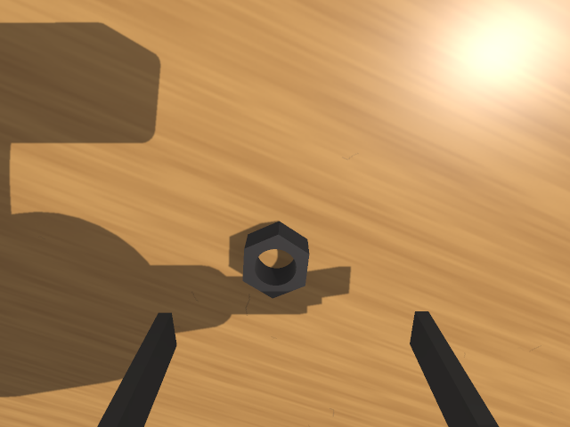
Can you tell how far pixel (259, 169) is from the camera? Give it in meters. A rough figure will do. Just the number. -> 0.10
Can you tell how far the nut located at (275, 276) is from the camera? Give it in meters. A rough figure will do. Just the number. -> 0.11
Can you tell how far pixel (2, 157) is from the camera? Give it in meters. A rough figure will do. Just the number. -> 0.10
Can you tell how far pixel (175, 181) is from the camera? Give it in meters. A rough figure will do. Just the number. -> 0.10
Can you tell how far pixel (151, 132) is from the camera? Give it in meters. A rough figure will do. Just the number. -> 0.10
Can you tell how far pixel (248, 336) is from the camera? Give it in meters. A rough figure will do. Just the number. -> 0.12
